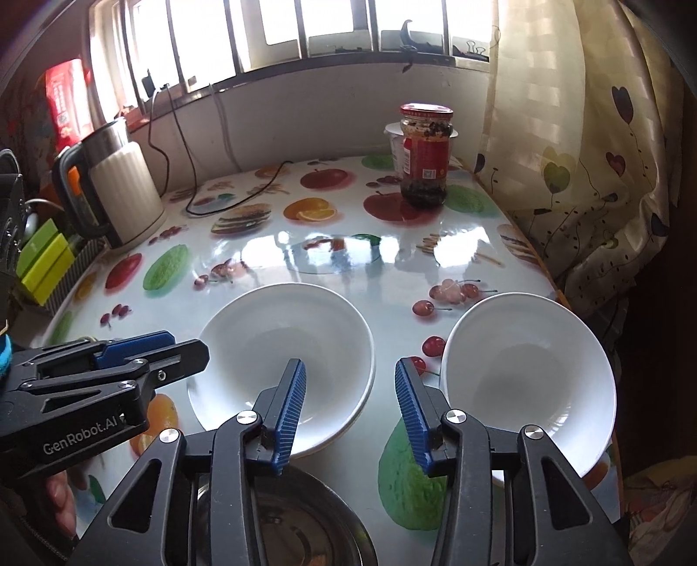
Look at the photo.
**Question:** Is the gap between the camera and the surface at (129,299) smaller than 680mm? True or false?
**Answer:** true

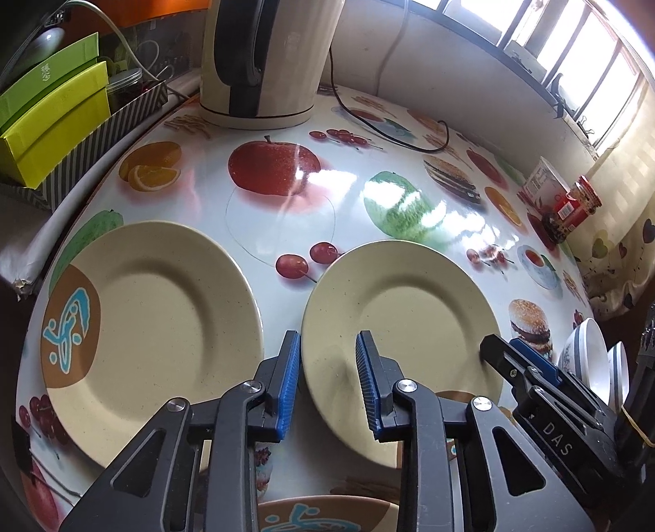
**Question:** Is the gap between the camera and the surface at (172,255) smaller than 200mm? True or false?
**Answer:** true

